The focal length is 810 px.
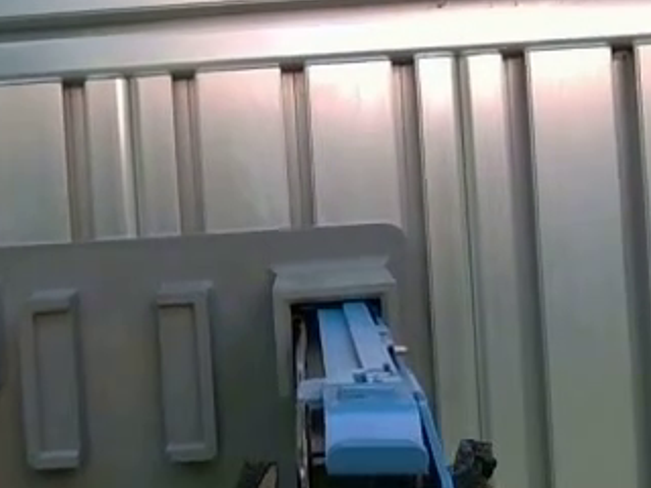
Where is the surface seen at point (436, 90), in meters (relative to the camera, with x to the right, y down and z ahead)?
(0.040, -0.055, 0.286)

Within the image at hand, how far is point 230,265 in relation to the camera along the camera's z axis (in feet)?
0.93

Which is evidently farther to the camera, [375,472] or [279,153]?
[279,153]

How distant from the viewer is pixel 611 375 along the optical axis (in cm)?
29.8

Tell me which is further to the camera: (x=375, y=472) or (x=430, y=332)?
(x=430, y=332)

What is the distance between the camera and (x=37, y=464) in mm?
278

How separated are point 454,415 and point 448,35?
5.38 inches

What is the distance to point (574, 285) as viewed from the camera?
0.29 m

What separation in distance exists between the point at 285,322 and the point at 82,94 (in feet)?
0.38

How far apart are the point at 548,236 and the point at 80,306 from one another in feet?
0.55

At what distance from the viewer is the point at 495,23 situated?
11.18 inches

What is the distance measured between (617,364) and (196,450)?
0.15m

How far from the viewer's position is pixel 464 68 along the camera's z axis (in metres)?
0.29

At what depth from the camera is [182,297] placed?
27.4 cm

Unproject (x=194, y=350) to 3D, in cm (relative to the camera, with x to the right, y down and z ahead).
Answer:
(-4.5, 3.6, 27.8)

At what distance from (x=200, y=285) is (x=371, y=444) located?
0.15m

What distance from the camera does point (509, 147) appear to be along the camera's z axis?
11.39 inches

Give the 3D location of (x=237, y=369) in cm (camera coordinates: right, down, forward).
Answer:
(-3.1, 4.3, 28.5)

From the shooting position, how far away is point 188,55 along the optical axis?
0.28m

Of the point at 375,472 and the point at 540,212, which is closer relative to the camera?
the point at 375,472

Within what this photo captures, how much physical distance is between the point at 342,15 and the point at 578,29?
8.5 cm
